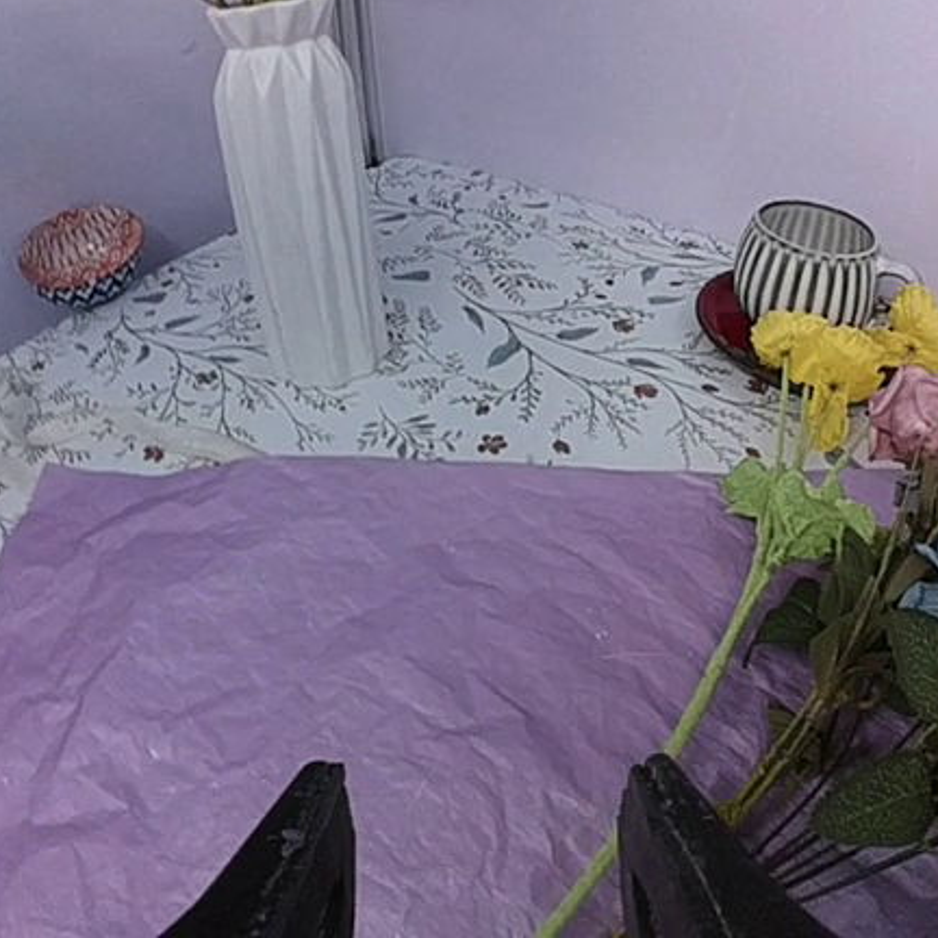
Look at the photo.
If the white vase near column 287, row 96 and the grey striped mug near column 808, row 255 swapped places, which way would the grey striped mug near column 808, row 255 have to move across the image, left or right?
Left

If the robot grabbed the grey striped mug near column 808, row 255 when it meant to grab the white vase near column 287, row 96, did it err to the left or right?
Right

